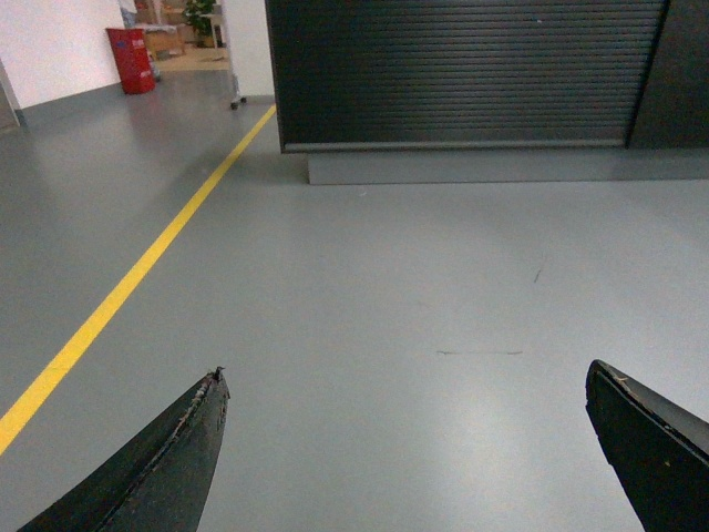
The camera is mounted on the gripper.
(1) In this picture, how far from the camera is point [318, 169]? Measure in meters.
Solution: 1.818 meters
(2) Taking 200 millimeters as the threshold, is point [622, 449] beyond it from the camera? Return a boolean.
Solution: false
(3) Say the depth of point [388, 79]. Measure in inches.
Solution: 63.3 inches
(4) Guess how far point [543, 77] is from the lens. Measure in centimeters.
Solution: 160.5 centimeters
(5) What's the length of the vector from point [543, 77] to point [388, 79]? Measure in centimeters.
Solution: 56.3 centimeters
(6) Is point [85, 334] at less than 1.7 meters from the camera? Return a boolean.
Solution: true
